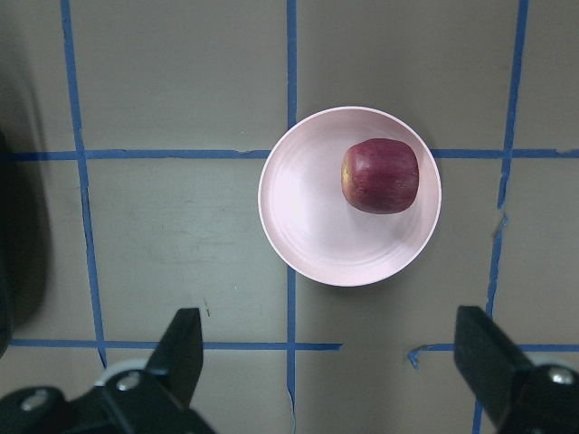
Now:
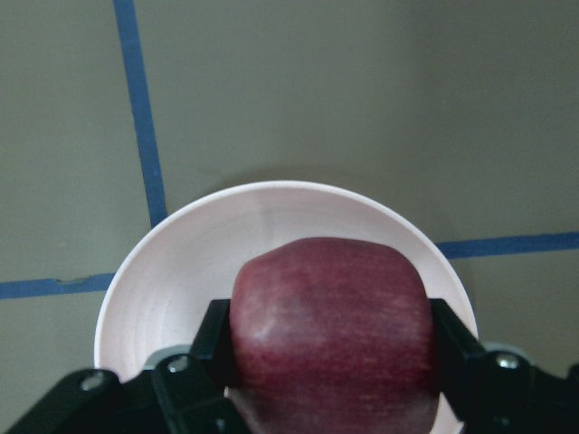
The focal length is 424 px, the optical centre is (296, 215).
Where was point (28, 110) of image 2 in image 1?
[237, 64]
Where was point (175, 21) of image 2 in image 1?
[313, 29]
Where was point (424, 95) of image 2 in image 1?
[426, 75]
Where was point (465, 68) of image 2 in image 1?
[446, 64]
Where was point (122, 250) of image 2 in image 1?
[271, 138]
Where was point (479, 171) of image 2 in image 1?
[449, 115]
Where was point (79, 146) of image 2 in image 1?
[258, 84]
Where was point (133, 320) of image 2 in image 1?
[276, 171]
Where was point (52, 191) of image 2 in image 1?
[241, 105]
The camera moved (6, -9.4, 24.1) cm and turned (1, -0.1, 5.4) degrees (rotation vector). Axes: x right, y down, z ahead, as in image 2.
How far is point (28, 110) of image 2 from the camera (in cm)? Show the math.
Same point in image 1: (237, 64)
Lens distortion: small
Without the rotation = (237, 64) rotated by (-1, 0.1, -5.4) degrees = (225, 78)
Parallax in x = 225 - 28 = 197 px
Pixels from centre = 225 - 296 = -71 px
Depth = (focal length * move right - pixels from centre * move ahead) / parallax = (424 * 6 - (-71) * 24.1) / 197 = (2544 - (-1711.1)) / 197 = 4255.1 / 197 = 21.6 cm
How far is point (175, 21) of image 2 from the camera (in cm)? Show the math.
Same point in image 1: (313, 29)
Lens distortion: small
Without the rotation = (313, 29) rotated by (-1, 0.1, -5.4) degrees = (297, 37)
Parallax in x = 297 - 175 = 122 px
Pixels from centre = 297 - 296 = 1 px
Depth = (focal length * move right - pixels from centre * move ahead) / parallax = (424 * 6 - 1 * 24.1) / 122 = (2544 - 24.1) / 122 = 2519.9 / 122 = 20.7 cm
